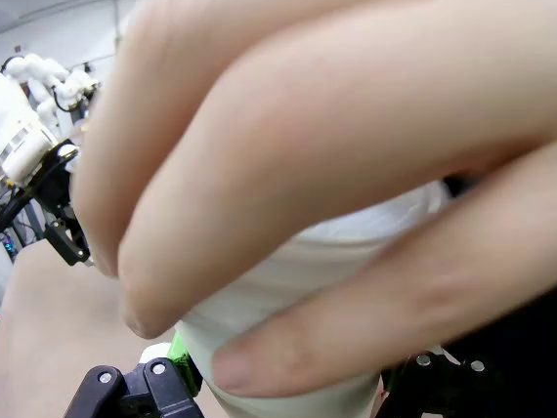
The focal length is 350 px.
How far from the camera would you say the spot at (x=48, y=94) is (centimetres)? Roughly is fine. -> 206
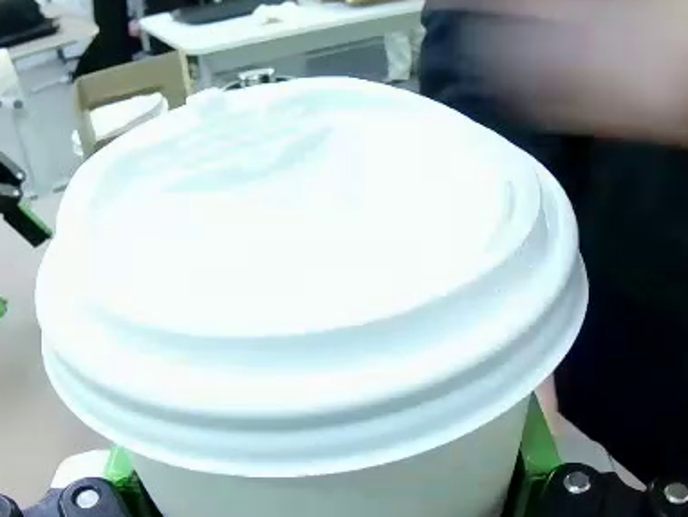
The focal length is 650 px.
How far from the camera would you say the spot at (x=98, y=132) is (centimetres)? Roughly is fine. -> 48
